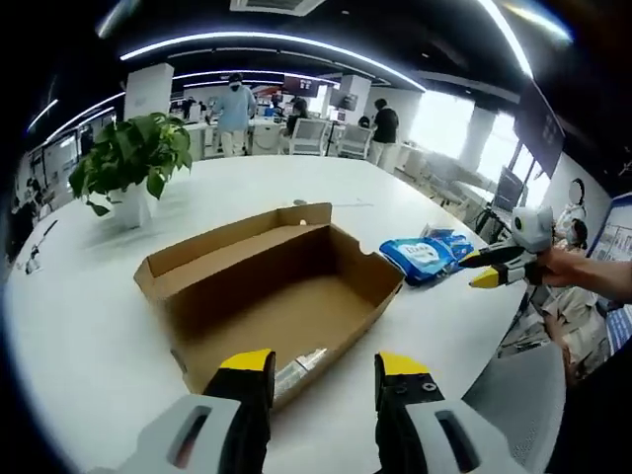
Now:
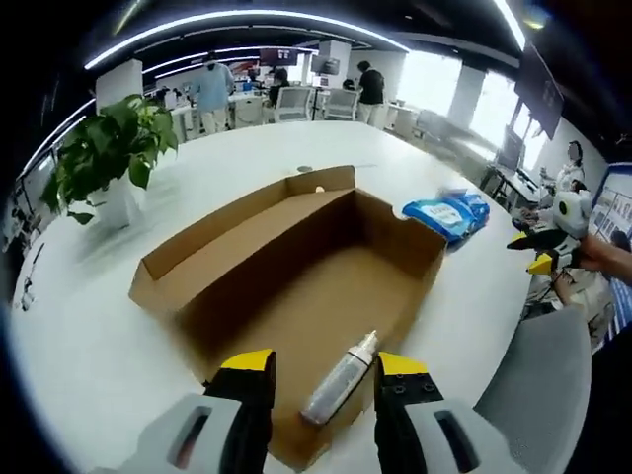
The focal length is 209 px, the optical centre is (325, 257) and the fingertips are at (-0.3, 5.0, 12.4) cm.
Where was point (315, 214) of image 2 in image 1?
[291, 241]
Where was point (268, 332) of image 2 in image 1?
[241, 332]
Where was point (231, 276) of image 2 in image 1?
[214, 280]
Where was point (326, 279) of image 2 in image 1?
[299, 299]
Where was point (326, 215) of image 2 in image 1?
[302, 244]
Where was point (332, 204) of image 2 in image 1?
[307, 235]
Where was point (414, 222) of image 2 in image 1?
[376, 257]
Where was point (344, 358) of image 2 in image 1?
[292, 363]
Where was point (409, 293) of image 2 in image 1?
[363, 320]
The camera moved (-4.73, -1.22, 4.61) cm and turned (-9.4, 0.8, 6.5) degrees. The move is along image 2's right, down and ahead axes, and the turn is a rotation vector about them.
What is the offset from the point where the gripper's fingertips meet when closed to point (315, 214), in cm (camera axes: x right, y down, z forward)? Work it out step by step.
In image 1: (291, 241)
Lens distortion: small
With the camera's turn undone = (291, 241) rotated by (9.4, -0.8, -6.5) degrees = (283, 210)
Shift in x = 283 − 315 = -32 px
Pixels from centre = 283 − 325 = -42 px
Depth = (focal length × move right − pixels from centre × move ahead) ÷ shift = (209 × (-4.73) − (-42) × 4.61) ÷ (-32) = (-988.57 − (-193.62)) ÷ (-32) = -794.95 ÷ (-32) = 24.8 cm
Right of the camera = (x − centre x) × depth ÷ focal length = (315 − 325) × 24.8 ÷ 209 = -1.2 cm
Down from the camera = (y − centre y) × depth ÷ focal length = (214 − 257) × 24.8 ÷ 209 = -5.1 cm
From the fingertips = (right, down, depth) − fingertips = (-1.2, -5.1, 24.8) − (-0.3, 5.0, 12.4) = (-0.9, -10.1, 12.4) cm
Between the fingers? no
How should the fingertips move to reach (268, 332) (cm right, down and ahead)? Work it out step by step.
In image 1: (241, 332)
Lens distortion: too large to triangulate
Depth by eye ≈ 22.3 cm
Right of the camera ≈ -6.6 cm
Down from the camera ≈ 8.7 cm
From the fingertips = (right, down, depth) − fingertips = (-6.6, 8.7, 22.3) − (-0.3, 5.0, 12.4) = (-6.3, 3.7, 9.9) cm
Between the fingers? no
